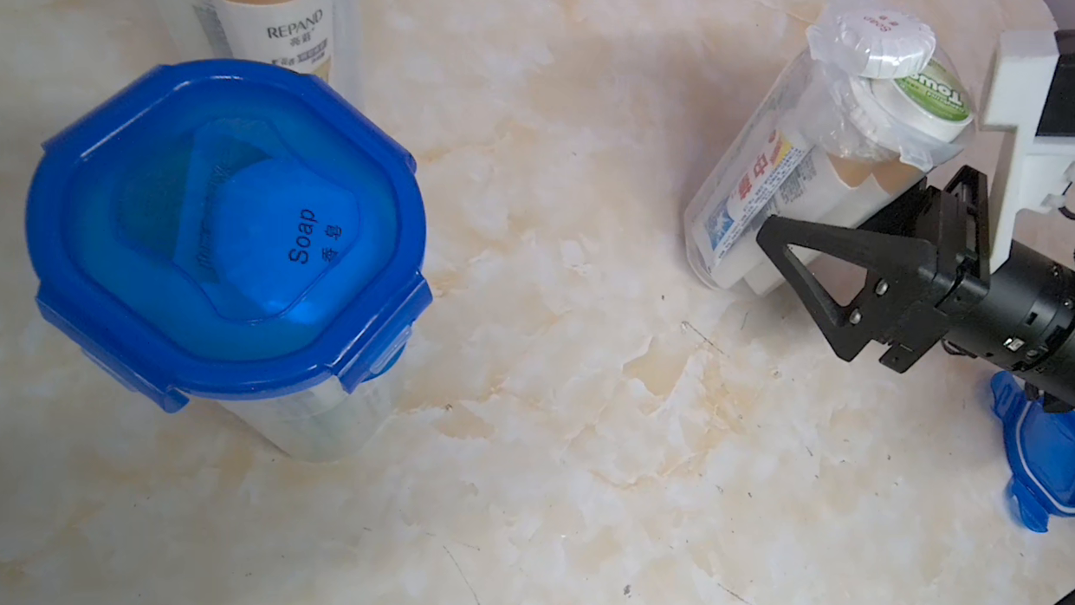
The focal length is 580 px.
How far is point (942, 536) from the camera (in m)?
0.367
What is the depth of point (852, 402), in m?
0.374
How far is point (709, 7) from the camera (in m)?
0.429
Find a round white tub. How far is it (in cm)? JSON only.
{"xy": [870, 34], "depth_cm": 24.1}
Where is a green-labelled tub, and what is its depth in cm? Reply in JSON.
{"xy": [934, 94], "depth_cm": 24.3}
